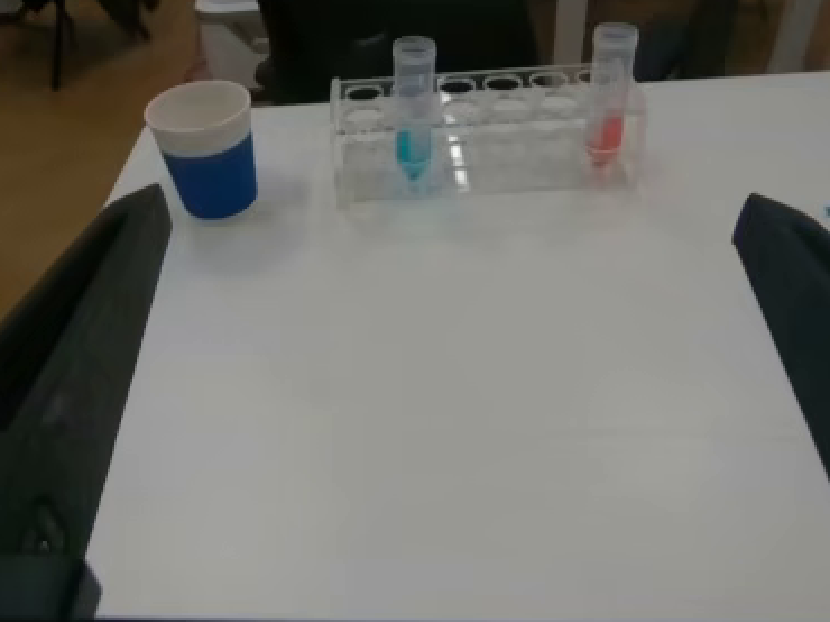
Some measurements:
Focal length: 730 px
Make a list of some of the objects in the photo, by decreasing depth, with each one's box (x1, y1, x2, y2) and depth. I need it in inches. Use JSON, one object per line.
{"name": "clear test tube rack", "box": [330, 65, 646, 207], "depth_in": 22.8}
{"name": "clear plastic test tube", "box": [393, 36, 437, 184], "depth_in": 20.1}
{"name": "clear plastic test tube", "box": [585, 22, 639, 166], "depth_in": 20.0}
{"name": "blue and white paper cup", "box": [144, 81, 258, 220], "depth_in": 19.7}

